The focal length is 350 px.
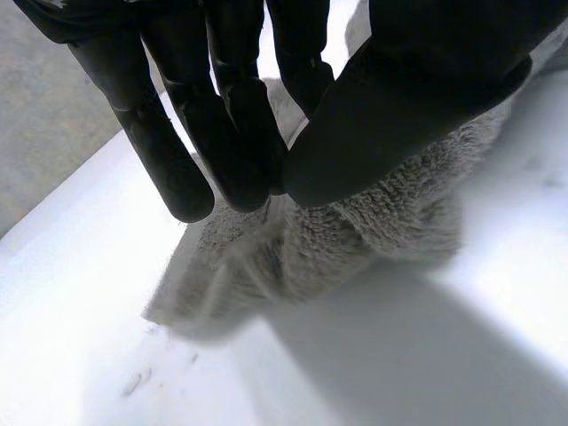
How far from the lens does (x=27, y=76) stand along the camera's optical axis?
0.587 m

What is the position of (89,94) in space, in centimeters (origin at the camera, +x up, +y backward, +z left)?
(22.5, -64.1, 36.3)

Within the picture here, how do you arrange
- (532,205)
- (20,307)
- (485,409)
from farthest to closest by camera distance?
1. (20,307)
2. (532,205)
3. (485,409)

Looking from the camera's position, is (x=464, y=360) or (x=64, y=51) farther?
(x=64, y=51)

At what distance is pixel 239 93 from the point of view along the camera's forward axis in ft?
0.454

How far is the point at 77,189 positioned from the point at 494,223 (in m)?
0.650

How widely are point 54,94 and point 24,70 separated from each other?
5.2 centimetres

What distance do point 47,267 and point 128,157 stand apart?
21.0 cm

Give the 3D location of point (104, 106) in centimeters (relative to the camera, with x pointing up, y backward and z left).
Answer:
(21.0, -66.0, 34.5)

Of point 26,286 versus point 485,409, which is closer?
point 485,409

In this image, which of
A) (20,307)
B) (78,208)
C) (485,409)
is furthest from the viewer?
(78,208)

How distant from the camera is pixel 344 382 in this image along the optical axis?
168 mm

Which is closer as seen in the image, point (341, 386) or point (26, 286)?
point (341, 386)

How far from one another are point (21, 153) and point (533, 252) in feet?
2.527

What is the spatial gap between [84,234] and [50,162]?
0.280 meters

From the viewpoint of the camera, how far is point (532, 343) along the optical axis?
14.4 centimetres

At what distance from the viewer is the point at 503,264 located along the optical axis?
16.4 cm

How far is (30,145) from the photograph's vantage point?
0.632 meters

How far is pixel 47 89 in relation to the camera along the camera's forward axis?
0.608 m

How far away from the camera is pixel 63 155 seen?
66.4cm

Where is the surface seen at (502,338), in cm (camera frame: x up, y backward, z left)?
(-5.3, -15.0, -9.4)

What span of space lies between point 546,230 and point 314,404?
0.139 m

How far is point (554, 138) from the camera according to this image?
0.188 m
